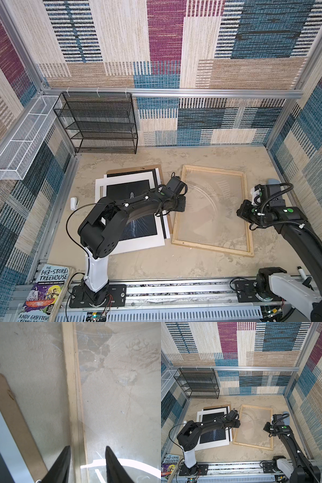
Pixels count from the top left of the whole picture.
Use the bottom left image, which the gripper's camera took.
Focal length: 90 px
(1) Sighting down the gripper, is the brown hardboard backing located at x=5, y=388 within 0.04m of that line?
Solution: nope
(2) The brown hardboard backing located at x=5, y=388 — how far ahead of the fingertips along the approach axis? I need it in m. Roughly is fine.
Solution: 0.04
